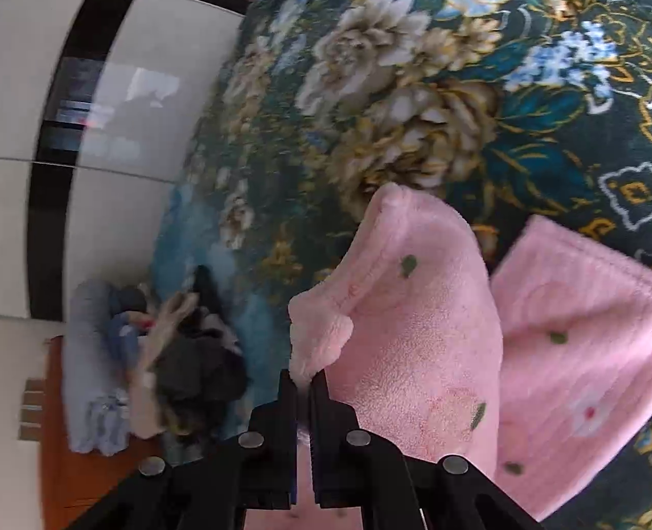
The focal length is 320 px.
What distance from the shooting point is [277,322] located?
1.470ft

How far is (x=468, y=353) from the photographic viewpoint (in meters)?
0.135

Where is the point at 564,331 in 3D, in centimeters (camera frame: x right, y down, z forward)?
(16.9, 4.0, 17.0)

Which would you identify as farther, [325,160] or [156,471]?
[325,160]

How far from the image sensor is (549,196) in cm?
20.0

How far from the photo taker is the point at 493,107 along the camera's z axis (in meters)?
0.246

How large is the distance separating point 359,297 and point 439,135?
235mm

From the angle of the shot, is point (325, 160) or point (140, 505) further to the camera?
point (325, 160)

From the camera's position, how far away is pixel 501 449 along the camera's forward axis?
178mm

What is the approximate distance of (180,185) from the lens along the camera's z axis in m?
1.110

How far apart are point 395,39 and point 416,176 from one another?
0.796 feet

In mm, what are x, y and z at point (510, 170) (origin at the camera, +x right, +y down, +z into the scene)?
(160, -84, 229)

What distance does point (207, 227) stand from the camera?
753 mm

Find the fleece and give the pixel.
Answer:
(313, 333)

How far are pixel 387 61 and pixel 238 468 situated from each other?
0.467 m

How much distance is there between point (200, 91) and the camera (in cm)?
139.8

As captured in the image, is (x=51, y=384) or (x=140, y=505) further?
(x=51, y=384)

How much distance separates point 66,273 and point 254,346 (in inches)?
66.27
